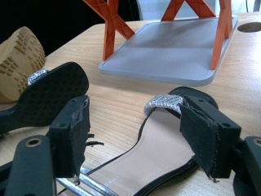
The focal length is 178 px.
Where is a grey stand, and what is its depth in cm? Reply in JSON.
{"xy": [175, 49], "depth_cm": 36.9}
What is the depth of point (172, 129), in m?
0.213
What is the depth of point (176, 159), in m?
0.180
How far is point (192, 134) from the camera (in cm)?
8.9
